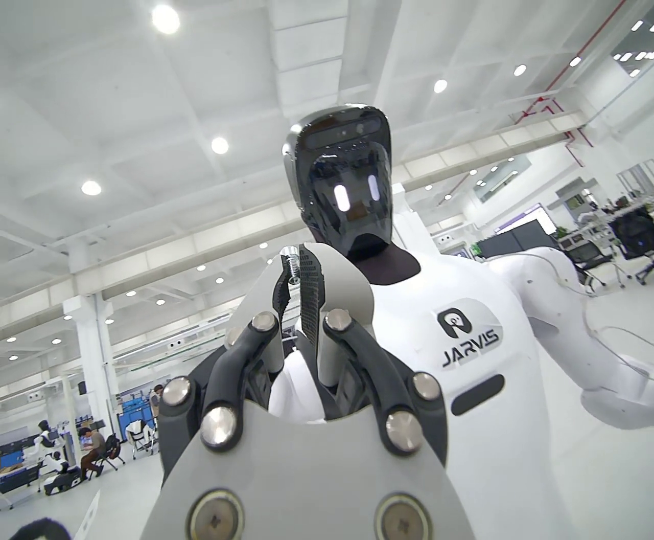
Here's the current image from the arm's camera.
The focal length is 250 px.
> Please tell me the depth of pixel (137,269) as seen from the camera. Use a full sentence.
From the viewpoint of this photo, pixel (137,269) is 4.87 meters away.
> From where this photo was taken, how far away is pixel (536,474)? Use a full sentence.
The z-distance from the camera to pixel (536,474) is 0.23 meters.
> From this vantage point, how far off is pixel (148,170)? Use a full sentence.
From the lens, pixel (148,170) is about 3.83 meters away.
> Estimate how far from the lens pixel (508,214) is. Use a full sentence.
The distance from the camera to pixel (508,214) is 6.23 meters.
